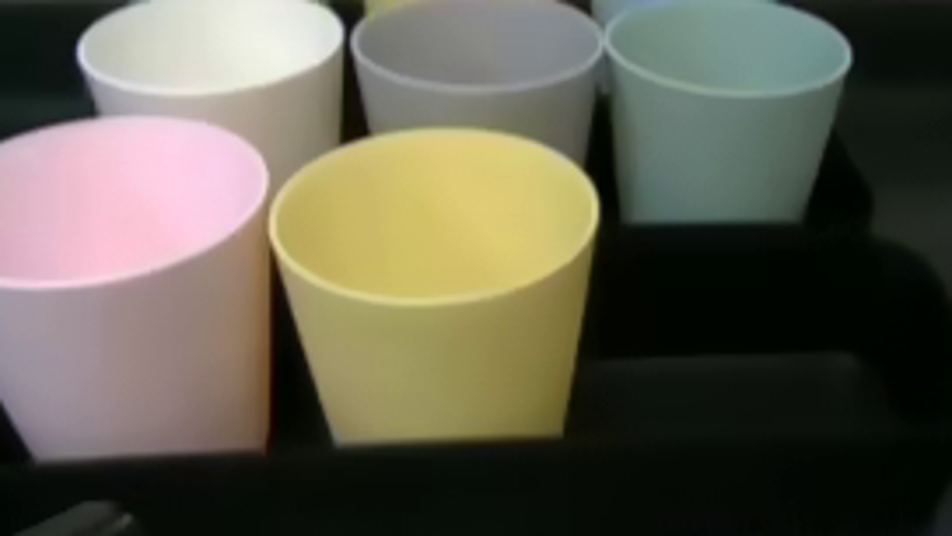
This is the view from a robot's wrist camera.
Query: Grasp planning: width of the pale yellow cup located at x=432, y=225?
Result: approx. 64 mm
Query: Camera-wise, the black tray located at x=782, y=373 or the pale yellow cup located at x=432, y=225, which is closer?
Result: the pale yellow cup
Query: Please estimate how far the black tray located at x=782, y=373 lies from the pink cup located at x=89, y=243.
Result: approx. 196 mm
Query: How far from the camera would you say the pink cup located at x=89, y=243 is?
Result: approx. 282 mm
